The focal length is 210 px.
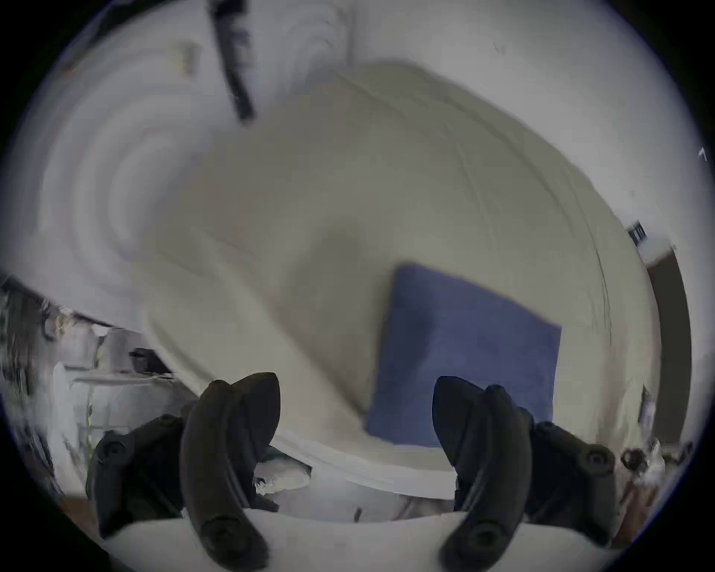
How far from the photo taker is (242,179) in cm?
26.7

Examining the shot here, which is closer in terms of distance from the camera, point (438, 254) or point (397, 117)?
point (438, 254)

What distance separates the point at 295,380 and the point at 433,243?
0.757ft

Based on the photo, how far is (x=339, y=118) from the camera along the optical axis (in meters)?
0.33

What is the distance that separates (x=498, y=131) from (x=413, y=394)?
721 millimetres

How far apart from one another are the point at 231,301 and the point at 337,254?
13.5 centimetres

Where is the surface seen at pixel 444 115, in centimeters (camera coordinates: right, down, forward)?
(22.1, -43.8, 39.2)

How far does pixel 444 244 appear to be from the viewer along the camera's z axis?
0.26 meters

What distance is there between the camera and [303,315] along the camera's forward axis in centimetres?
22.1

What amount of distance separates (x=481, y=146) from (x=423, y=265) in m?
0.38

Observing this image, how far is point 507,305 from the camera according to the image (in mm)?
244

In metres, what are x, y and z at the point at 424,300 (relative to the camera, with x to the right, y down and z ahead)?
(0.076, 0.016, 0.235)

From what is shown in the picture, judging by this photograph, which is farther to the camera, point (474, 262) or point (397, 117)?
point (397, 117)

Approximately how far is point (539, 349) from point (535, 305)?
67 millimetres

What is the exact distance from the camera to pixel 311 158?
0.29 metres

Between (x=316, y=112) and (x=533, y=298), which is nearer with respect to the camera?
(x=533, y=298)

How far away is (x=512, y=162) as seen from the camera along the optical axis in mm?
360

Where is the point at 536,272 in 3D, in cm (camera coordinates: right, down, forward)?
(28.9, -2.4, 26.4)

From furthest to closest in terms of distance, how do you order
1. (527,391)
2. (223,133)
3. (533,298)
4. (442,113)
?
(442,113) > (223,133) > (533,298) > (527,391)

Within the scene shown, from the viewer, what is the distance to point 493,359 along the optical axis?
22.1 centimetres

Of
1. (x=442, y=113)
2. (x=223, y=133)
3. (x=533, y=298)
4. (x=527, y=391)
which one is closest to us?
(x=527, y=391)

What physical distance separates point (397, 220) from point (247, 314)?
0.21m

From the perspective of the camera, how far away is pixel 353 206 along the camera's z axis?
0.26 m
